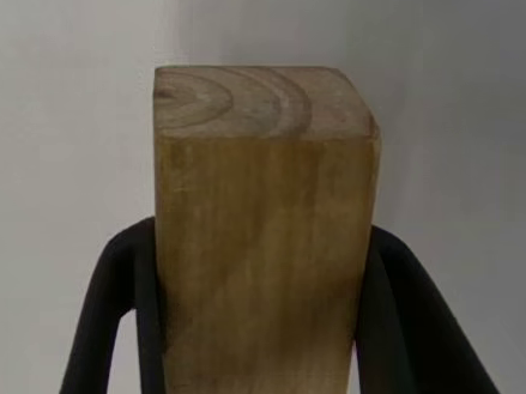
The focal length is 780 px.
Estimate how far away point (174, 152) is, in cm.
9.9
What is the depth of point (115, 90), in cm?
15.3
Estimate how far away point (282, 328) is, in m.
0.11
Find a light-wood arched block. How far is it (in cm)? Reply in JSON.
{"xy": [260, 271], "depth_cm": 10.8}
